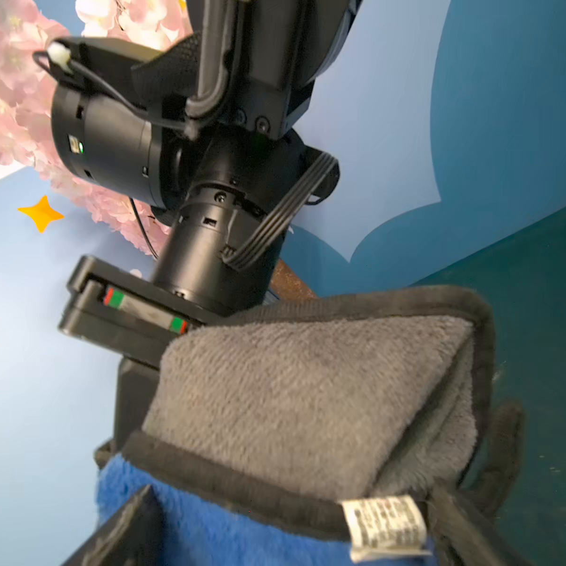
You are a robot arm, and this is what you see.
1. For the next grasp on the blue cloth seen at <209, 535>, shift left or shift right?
left
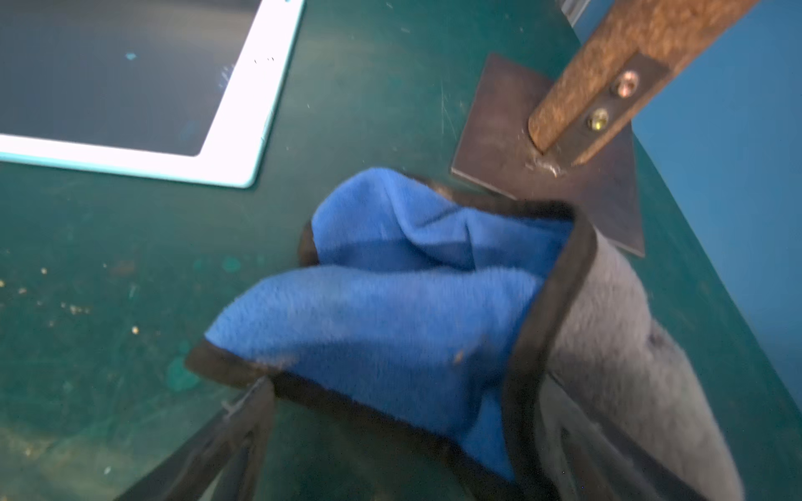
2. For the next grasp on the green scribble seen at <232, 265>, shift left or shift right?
left
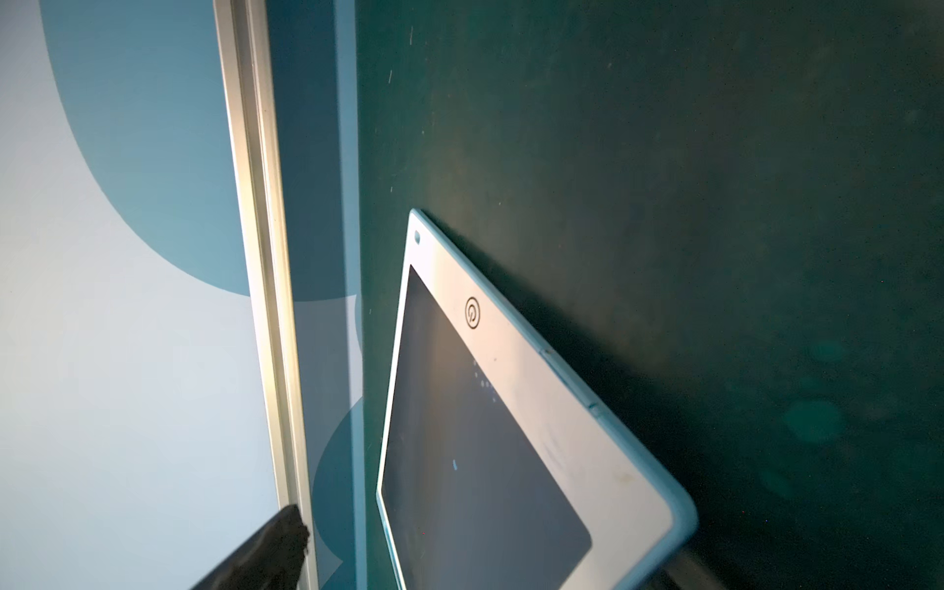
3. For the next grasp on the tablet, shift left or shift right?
right
